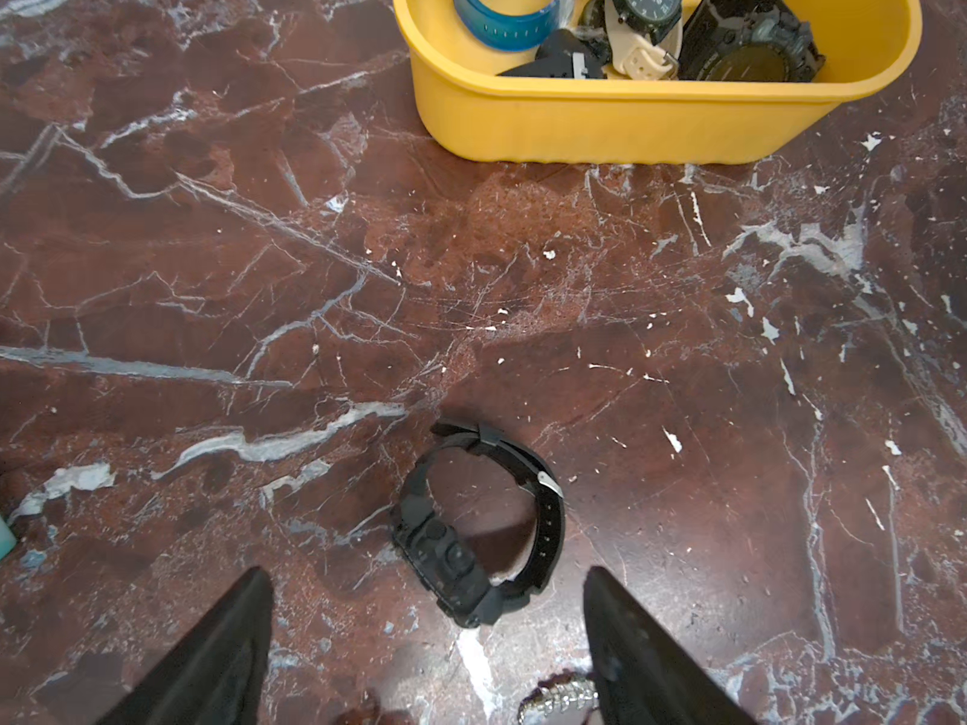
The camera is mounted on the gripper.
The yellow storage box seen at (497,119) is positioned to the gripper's right.
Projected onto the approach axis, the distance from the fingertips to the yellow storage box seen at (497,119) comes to 16.1 cm.
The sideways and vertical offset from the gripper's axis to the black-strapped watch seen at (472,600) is 1.5 cm to the right and 5.6 cm down.
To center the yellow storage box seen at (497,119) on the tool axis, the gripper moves 3.1 cm to the right and 9.6 cm up.
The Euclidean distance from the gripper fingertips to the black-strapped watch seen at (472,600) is 6.8 cm.
